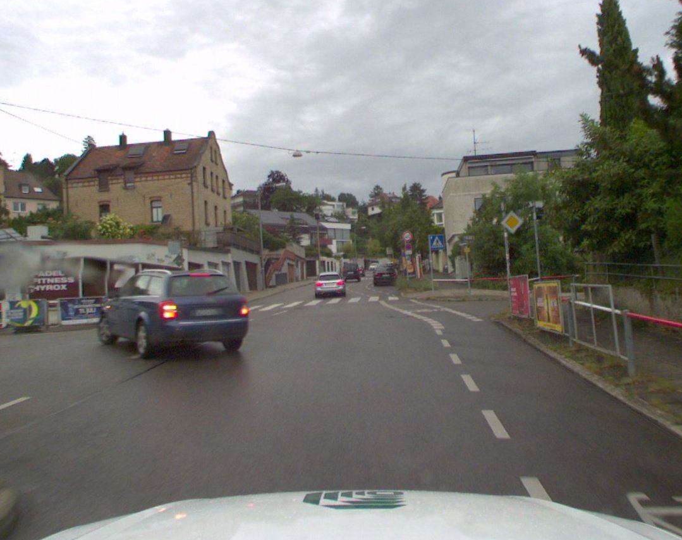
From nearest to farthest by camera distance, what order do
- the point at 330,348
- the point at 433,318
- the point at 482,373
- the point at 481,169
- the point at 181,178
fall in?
the point at 482,373
the point at 330,348
the point at 433,318
the point at 481,169
the point at 181,178

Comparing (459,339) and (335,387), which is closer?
(335,387)

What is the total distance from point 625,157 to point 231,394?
885cm

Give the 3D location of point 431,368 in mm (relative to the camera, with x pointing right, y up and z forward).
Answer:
(1308, -1392, 8880)

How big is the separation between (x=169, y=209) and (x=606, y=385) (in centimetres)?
4889

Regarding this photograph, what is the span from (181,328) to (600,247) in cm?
876

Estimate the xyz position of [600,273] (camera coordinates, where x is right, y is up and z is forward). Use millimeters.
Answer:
(6346, -78, 14930)

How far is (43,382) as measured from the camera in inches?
326

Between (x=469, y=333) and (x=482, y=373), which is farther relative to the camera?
(x=469, y=333)

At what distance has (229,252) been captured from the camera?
142 ft

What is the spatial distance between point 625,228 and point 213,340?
27.1 ft

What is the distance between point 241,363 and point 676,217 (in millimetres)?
6541

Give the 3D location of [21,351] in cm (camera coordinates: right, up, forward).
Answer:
(-614, -153, 1186)

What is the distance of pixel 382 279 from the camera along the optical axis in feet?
152

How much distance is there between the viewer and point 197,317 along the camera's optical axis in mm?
9566

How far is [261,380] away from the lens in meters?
8.08

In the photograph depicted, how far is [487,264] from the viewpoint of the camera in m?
34.0

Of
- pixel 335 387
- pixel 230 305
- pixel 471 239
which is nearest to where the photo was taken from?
pixel 335 387

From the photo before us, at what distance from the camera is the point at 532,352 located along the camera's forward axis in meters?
10.3

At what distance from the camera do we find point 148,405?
266 inches

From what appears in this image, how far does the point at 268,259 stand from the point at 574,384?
186ft

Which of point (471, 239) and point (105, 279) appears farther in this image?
point (471, 239)

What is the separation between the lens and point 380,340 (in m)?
12.3
